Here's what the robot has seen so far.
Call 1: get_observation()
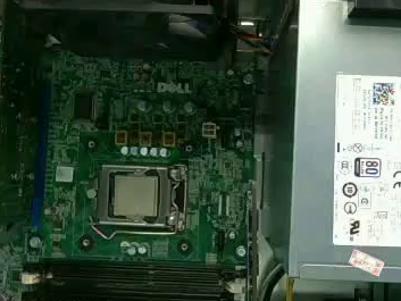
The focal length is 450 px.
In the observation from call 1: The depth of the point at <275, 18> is 28.2 cm.
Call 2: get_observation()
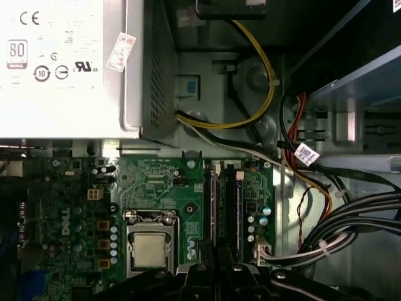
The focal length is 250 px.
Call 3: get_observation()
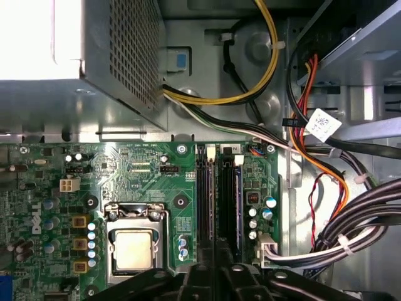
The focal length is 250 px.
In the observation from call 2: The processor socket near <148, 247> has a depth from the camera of 23.4 cm.
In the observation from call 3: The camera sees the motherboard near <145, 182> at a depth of 20.5 cm.
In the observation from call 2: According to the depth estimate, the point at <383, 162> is 10.9 cm from the camera.
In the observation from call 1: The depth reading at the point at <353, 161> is 20.2 cm.
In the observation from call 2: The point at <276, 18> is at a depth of 17.9 cm.
